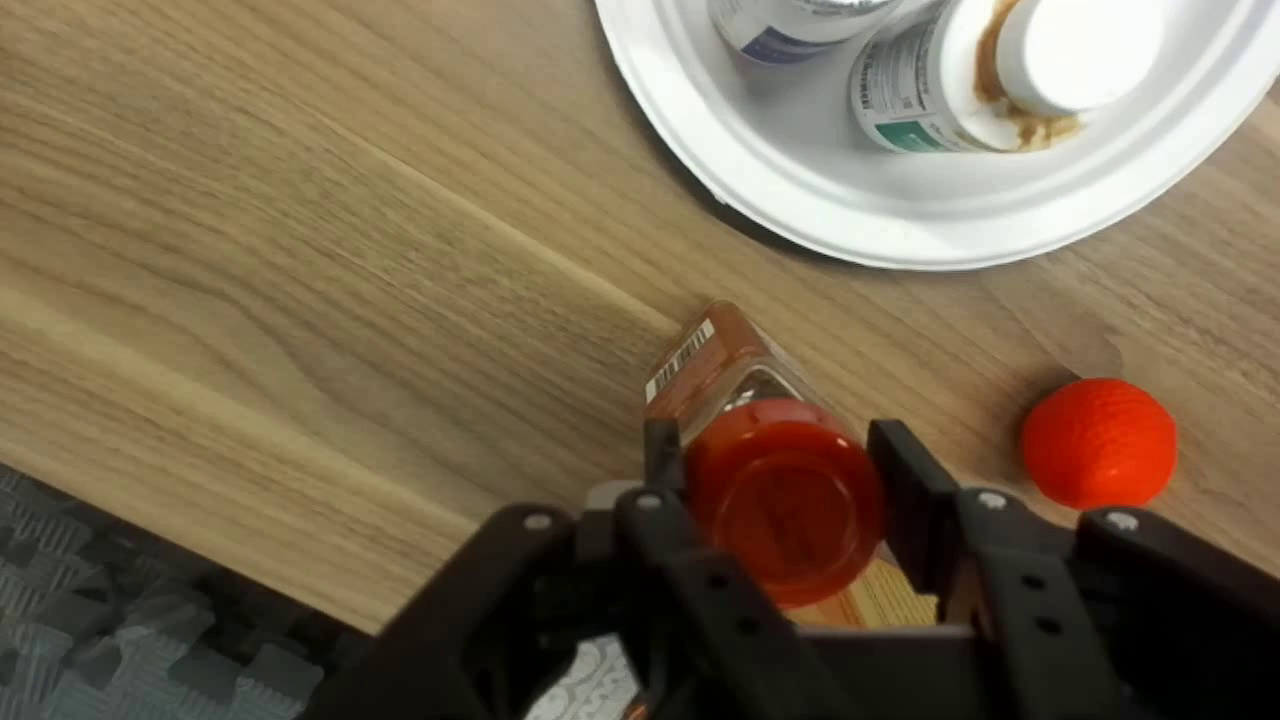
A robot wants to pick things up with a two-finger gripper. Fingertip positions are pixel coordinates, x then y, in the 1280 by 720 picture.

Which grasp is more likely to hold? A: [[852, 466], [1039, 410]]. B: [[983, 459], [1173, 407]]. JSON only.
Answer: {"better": "B", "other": "finger_hits_object"}

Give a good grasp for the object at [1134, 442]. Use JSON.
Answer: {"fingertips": [[994, 460], [1157, 394]]}

